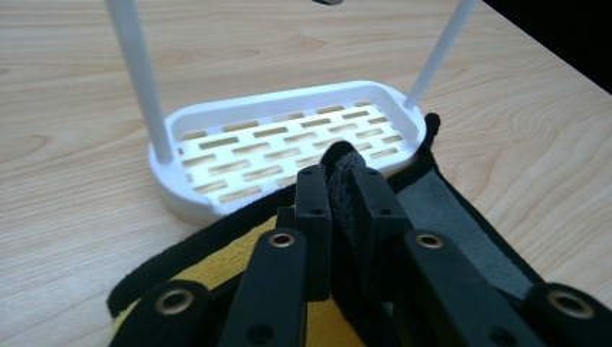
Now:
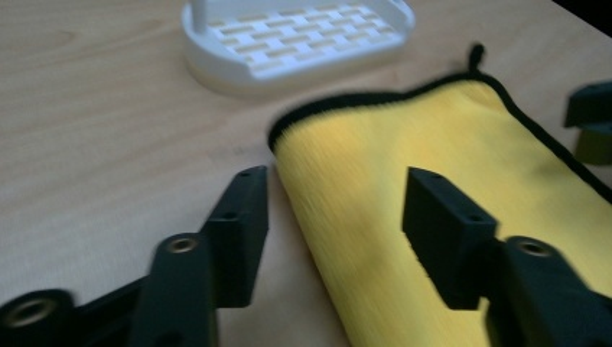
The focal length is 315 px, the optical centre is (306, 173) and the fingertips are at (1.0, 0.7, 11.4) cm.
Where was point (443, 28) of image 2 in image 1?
[466, 126]
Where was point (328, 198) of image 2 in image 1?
out of view
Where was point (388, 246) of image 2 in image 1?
out of view
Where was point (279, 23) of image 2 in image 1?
[269, 133]
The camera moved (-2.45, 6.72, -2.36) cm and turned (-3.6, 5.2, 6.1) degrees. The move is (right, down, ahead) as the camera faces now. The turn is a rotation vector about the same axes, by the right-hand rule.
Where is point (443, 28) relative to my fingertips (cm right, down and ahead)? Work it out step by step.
Match in image 1: (466, 126)
Lens distortion: small
Without the rotation = (466, 126) rotated by (3.6, -5.2, -6.1) degrees = (427, 93)
Parallax in y = 93 - 28 = 65 px
Pixels from centre = 93 - 173 = -80 px
Depth = (focal length * move down - pixels from centre * move ahead) / parallax = (315 * 6.72 - (-80) * (-2.36)) / 65 = (2116.8 - 188.8) / 65 = 1928 / 65 = 29.7 cm
Right of the camera: about 13.1 cm
Down from the camera: about -13.9 cm
Offset = (right, down, depth) - fingertips = (13.1, -13.9, 29.7) - (1.0, 0.7, 11.4) = (12.1, -14.6, 18.3) cm
Between the fingers? no
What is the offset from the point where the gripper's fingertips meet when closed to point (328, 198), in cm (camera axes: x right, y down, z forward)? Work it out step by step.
Match in image 1: out of view, so can't triangulate
Depth by eye: about 12.9 cm
Right of the camera = (x - centre x) * depth / focal length = (328 - 306) * 12.9 / 315 = 0.9 cm
Down from the camera = (y - centre y) * depth / focal length = (198 - 173) * 12.9 / 315 = 1.0 cm
Offset = (right, down, depth) - fingertips = (0.9, 1.0, 12.9) - (1.0, 0.7, 11.4) = (-0.1, 0.3, 1.5) cm
Between the fingers? maybe
